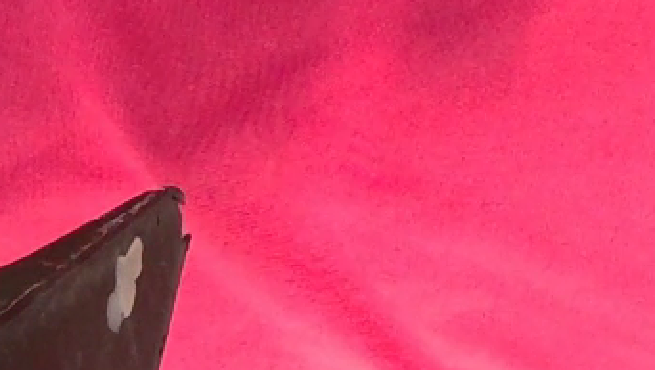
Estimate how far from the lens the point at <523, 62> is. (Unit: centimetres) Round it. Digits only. 18
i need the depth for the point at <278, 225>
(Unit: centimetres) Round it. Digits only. 19
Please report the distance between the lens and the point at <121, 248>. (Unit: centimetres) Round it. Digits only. 13
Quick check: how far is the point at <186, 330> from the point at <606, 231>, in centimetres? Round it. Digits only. 10
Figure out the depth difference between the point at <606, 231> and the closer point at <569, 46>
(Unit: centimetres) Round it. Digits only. 3
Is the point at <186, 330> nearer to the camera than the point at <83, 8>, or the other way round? point at <83, 8>
